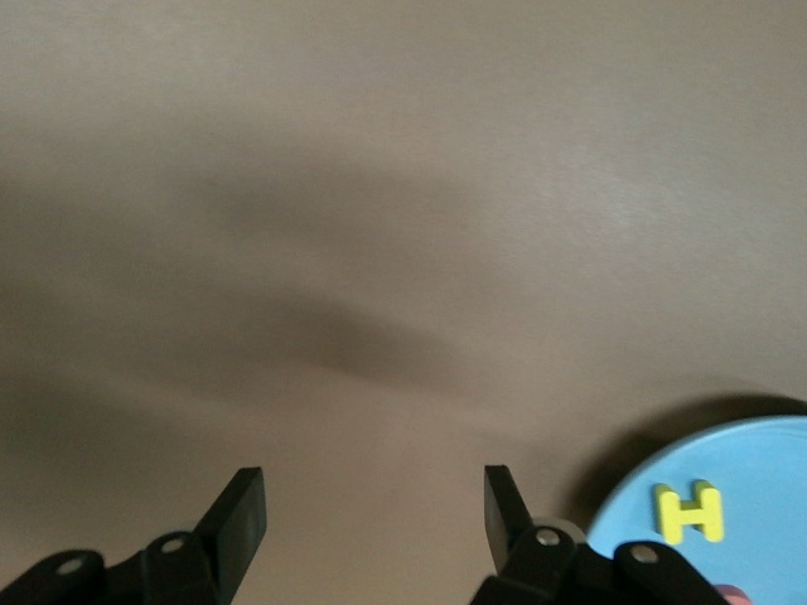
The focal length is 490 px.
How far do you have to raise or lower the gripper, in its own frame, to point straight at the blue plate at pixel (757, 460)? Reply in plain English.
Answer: Move 32 millimetres down.
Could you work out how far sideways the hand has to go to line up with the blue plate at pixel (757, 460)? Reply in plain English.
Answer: My estimate is 194 millimetres right.
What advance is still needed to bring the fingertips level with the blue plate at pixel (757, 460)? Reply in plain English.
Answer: I'd say 83 millimetres.
